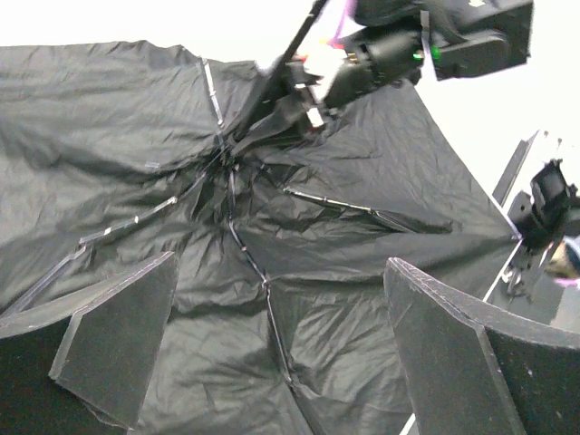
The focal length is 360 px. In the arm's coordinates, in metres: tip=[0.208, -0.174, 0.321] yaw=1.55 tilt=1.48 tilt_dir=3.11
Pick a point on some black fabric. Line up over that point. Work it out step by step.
Black fabric: pixel (273, 227)
Where the gripper would land: (249, 392)
Gap right in the picture ≈ 0.018 m
Gap up in the picture ≈ 0.221 m
Picture right, in the arm's axes = (cos(yaw), sin(yaw)) = (cos(1.55), sin(1.55)) = (0.021, 1.000)
Picture up, in the arm's axes = (-sin(yaw), cos(yaw)) = (-1.000, 0.021)
Move = gap right * picture right + gap up * picture up = 0.018 * (0.021, 1.000) + 0.221 * (-1.000, 0.021) = (-0.221, 0.023) m
Target = tip + move = (0.208, -0.174) + (-0.221, 0.023) = (-0.013, -0.151) m
Length of the move = sqrt((-0.221)^2 + 0.023^2) = 0.222 m
Lined up before the move (within 0.02 m)? 0.222 >= 0.02, so no
